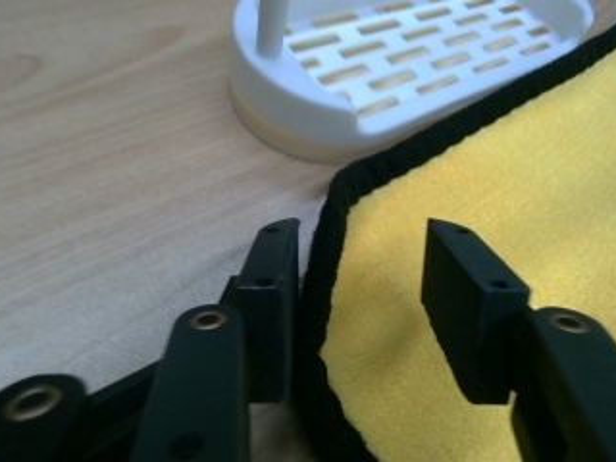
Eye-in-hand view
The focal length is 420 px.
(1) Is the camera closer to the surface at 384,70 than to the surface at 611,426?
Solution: no
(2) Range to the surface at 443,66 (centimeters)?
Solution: 15.9 centimeters
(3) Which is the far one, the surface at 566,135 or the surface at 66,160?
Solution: the surface at 566,135
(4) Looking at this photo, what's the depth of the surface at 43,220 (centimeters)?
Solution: 11.1 centimeters
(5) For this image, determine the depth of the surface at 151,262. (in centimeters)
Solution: 11.0 centimeters
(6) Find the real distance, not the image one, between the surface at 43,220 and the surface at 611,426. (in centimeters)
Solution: 12.5 centimeters
